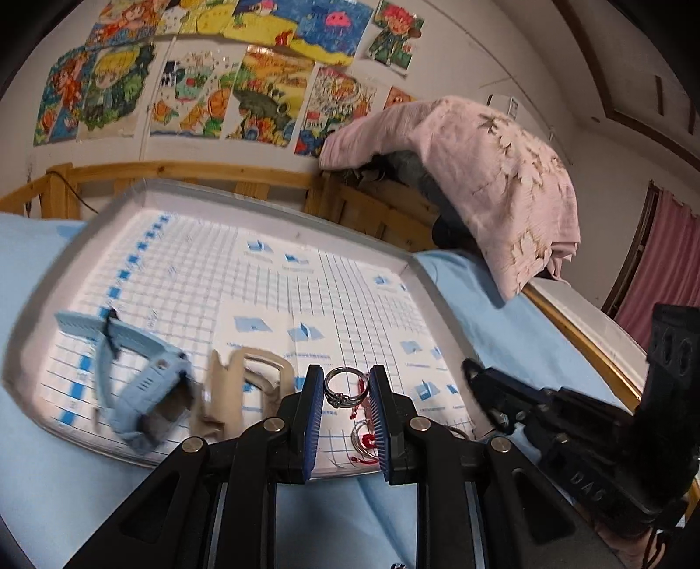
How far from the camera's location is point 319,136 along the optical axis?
864 millimetres

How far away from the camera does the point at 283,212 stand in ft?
0.916

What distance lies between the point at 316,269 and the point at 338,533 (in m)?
0.233

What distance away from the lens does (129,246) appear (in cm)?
17.4

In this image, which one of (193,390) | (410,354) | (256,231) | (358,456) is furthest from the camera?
(256,231)

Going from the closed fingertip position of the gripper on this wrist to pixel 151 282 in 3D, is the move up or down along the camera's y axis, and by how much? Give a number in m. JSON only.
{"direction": "up", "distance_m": 0.051}

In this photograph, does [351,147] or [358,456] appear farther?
[351,147]

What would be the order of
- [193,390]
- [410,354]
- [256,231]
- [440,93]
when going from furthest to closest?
1. [440,93]
2. [256,231]
3. [410,354]
4. [193,390]

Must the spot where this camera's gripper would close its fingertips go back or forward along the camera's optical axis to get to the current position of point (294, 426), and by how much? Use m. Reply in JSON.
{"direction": "back", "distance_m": 0.052}

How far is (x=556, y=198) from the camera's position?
39.1 cm

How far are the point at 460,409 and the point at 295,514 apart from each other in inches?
6.67

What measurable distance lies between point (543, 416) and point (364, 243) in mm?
270

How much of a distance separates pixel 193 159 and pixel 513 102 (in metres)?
1.522

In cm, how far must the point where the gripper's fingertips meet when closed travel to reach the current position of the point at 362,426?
5.8

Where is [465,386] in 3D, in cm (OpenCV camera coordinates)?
(11.5, 7.9, 23.4)

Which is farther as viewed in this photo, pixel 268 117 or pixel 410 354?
pixel 268 117

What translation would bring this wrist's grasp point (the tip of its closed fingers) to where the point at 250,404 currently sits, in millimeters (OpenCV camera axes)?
(-55, 23, 12)

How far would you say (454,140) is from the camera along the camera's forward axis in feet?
1.368

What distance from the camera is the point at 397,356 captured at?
229 millimetres

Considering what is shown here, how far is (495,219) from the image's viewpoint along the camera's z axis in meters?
0.365

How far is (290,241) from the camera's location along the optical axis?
293 mm

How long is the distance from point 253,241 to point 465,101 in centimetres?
53.5

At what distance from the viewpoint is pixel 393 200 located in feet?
2.343

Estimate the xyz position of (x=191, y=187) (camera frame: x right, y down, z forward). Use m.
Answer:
(-0.164, -0.124, 0.233)

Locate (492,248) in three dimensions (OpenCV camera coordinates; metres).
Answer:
(0.220, -0.085, 0.357)

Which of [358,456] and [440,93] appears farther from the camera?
[440,93]

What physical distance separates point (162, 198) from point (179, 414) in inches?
9.15
